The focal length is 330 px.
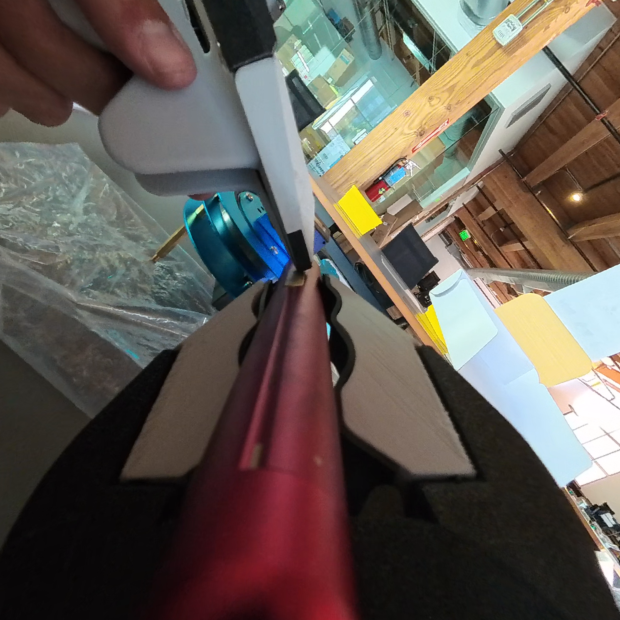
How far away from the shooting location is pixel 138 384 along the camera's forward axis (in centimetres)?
8.1

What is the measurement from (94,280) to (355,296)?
5.63 inches

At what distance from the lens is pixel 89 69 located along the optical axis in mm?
112

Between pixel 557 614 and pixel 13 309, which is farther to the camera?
pixel 13 309

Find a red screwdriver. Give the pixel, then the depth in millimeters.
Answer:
(286, 412), 59 millimeters

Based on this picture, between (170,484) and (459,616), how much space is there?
0.160ft

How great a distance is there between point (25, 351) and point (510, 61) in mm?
2971

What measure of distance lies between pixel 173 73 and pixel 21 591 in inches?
4.77

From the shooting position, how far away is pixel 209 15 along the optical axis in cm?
9.1

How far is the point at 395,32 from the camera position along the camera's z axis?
4.297m

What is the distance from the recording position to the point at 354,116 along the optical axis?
4.147 metres

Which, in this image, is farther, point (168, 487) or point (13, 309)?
point (13, 309)

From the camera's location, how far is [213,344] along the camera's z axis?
94mm

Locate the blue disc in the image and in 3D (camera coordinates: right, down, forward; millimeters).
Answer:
[222,234], at (-52, -44, 195)

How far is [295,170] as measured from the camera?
11.0cm

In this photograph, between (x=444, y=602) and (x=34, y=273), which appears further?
(x=34, y=273)

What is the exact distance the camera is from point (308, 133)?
13.695ft

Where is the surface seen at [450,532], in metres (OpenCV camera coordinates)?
(0.021, 0.034, 0.051)

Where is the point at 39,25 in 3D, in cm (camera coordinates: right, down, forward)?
(-8.4, -8.8, 10.2)
